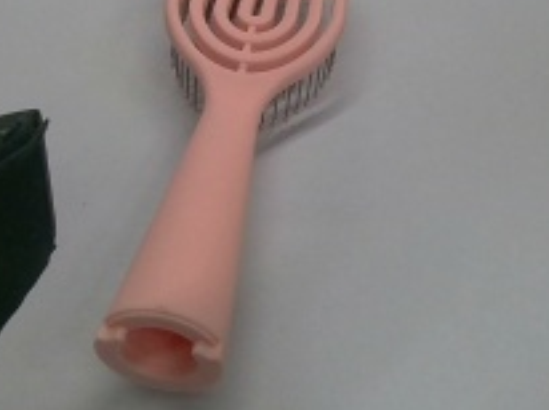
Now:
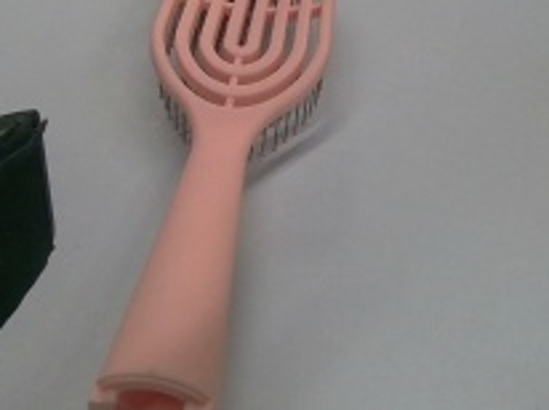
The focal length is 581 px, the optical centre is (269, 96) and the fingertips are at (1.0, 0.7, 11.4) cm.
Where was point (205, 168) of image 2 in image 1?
[216, 128]
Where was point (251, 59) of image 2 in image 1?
[265, 28]
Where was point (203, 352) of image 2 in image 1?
[213, 297]
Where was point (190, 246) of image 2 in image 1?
[201, 197]
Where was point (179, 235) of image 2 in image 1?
[190, 187]
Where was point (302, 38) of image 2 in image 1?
[316, 11]
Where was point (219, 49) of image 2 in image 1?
[233, 18]
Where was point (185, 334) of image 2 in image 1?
[195, 277]
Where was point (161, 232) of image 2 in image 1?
[171, 186]
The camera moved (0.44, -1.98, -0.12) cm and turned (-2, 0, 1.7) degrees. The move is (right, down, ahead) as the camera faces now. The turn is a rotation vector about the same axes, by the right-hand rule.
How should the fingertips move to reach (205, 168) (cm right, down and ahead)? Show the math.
In image 1: (216, 128)
Lens distortion: small
With the camera's turn undone = (216, 128) rotated by (2, 0, -1.7) degrees = (217, 109)
Parallax in y = 109 - 168 = -59 px
Pixels from centre = 109 - 96 = 13 px
Depth = (focal length * move down - pixels from centre * move ahead) / parallax = (581 * (-1.98) - 13 * (-0.12)) / (-59) = (-1150.38 - (-1.56)) / (-59) = -1148.82 / (-59) = 19.5 cm
Right of the camera = (x - centre x) * depth / focal length = (205 - 269) * 19.5 / 581 = -2.1 cm
Down from the camera = (y - centre y) * depth / focal length = (168 - 96) * 19.5 / 581 = 2.4 cm
From the fingertips = (right, down, depth) - fingertips = (-2.1, 2.4, 19.5) - (1.0, 0.7, 11.4) = (-3.1, 1.7, 8.1) cm
Would closing now pinch that exact spot? no
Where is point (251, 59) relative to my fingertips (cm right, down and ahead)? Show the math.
In image 1: (265, 28)
Lens distortion: small
With the camera's turn undone = (265, 28) rotated by (2, 0, -1.7) degrees = (263, 8)
Parallax in y = 8 - 59 = -51 px
Pixels from centre = 8 - 96 = -88 px
Depth = (focal length * move down - pixels from centre * move ahead) / parallax = (581 * (-1.98) - (-88) * (-0.12)) / (-51) = (-1150.38 - 10.56) / (-51) = -1160.94 / (-51) = 22.8 cm
Right of the camera = (x - centre x) * depth / focal length = (251 - 269) * 22.8 / 581 = -0.7 cm
Down from the camera = (y - centre y) * depth / focal length = (59 - 96) * 22.8 / 581 = -1.5 cm
From the fingertips = (right, down, depth) - fingertips = (-0.7, -1.5, 22.8) - (1.0, 0.7, 11.4) = (-1.7, -2.2, 11.4) cm
Would closing now pinch that exact spot? no
